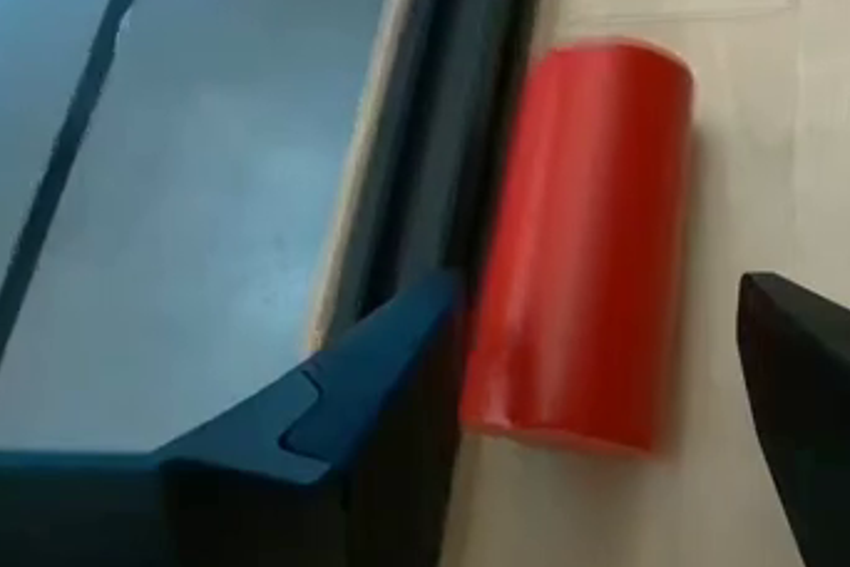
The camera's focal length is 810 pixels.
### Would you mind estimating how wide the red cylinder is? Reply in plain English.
The red cylinder is roughly 2.9cm across.

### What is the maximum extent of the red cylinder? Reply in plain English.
The estimated length of the red cylinder is 6.2cm.

